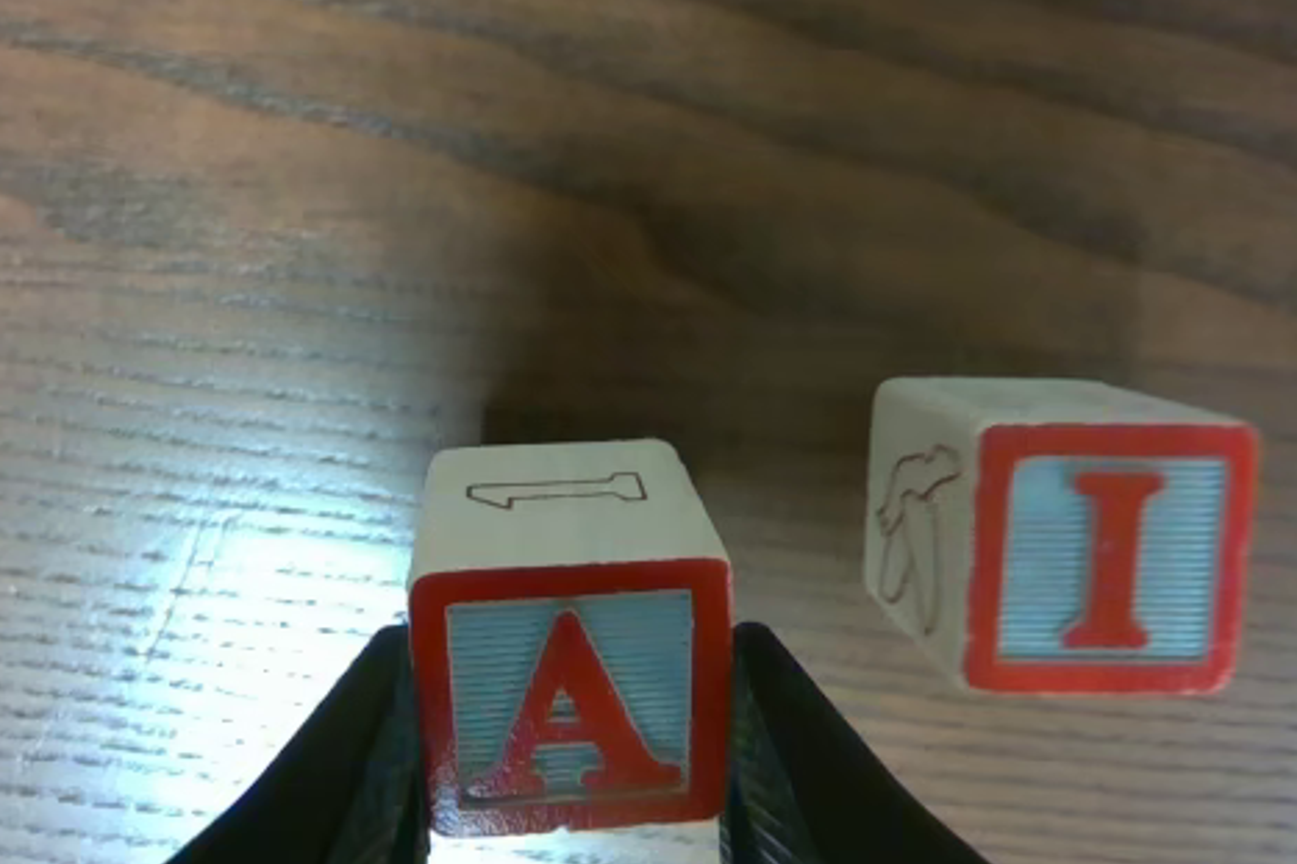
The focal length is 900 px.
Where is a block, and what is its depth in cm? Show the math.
Location: (573, 565)
Endpoints: (411, 644), (730, 630)
Size in the image = √((730 − 411)² + (644 − 630)²) = 319 px
Real size ≈ 2.9 cm
Distance from the camera = focal length × real size / size in the image = 900 × 2.9 / 319 = 8.2 cm
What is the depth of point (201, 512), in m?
0.124
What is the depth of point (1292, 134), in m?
0.118
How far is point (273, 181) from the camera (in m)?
0.118
